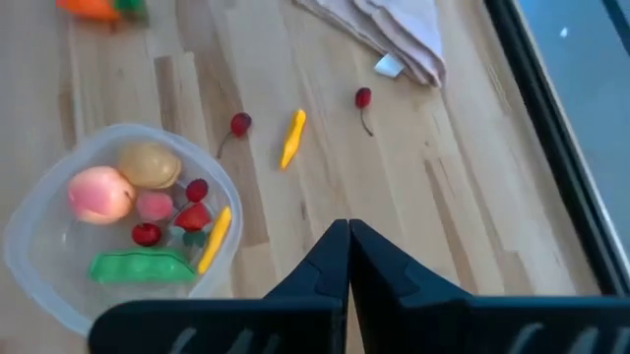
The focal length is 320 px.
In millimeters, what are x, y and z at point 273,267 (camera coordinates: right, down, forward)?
(-47, 86, 312)

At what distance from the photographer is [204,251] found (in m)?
0.29

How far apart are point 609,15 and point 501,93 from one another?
4.884 ft

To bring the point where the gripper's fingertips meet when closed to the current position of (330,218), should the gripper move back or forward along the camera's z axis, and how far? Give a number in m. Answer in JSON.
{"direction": "forward", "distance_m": 0.216}

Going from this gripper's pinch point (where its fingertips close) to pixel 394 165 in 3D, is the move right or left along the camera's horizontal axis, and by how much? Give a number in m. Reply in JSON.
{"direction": "right", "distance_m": 0.067}

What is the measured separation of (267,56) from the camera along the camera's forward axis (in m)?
0.36

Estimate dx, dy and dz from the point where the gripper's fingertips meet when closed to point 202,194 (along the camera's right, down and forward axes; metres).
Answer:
(-0.122, -0.005, 0.191)

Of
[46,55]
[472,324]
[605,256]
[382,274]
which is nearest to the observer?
[472,324]

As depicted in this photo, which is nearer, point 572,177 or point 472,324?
point 472,324

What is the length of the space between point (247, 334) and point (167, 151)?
29.5 cm

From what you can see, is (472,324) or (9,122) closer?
(472,324)

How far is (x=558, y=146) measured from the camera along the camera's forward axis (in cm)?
33.8

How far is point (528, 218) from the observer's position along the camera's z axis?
0.34 m

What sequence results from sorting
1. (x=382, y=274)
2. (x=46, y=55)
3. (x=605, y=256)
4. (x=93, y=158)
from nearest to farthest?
(x=382, y=274)
(x=93, y=158)
(x=605, y=256)
(x=46, y=55)

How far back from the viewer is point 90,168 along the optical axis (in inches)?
11.02

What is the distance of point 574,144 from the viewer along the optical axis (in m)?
0.34

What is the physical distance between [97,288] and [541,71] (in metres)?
0.51

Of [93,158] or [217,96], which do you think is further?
[217,96]

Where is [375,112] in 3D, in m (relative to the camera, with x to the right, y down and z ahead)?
(0.060, -0.073, 0.352)

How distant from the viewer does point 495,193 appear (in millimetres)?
340

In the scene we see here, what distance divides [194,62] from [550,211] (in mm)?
419

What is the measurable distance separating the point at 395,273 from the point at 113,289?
1.048ft

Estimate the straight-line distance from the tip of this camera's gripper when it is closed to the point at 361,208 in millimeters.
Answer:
222

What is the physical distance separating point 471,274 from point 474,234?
1.61 inches

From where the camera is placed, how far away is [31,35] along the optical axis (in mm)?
352

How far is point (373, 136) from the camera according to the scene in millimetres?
346

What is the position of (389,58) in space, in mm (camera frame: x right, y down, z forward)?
(76, -136, 359)
